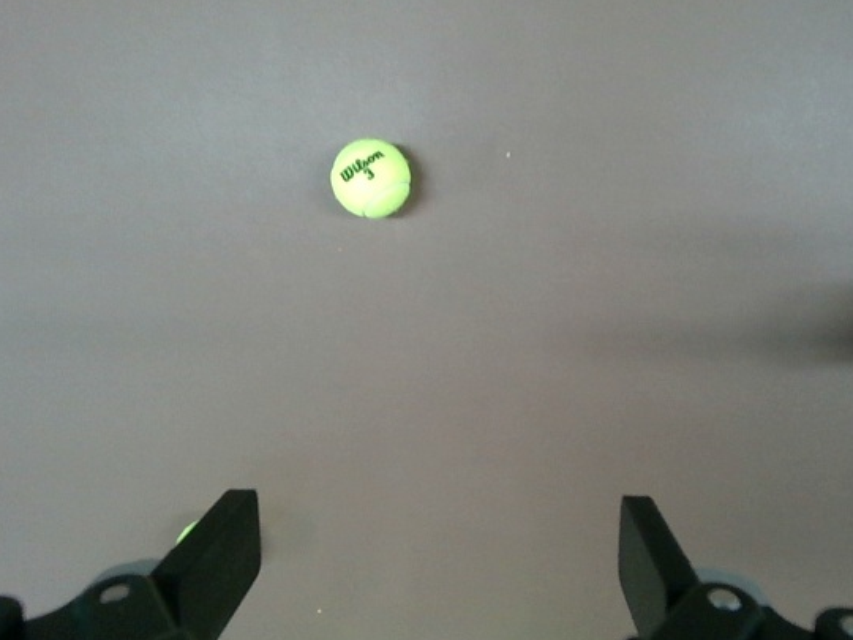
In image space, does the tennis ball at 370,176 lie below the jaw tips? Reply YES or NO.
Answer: NO
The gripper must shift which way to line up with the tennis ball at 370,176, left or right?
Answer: left
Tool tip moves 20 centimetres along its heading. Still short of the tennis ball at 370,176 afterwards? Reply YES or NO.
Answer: YES
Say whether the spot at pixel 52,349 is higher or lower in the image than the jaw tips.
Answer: higher
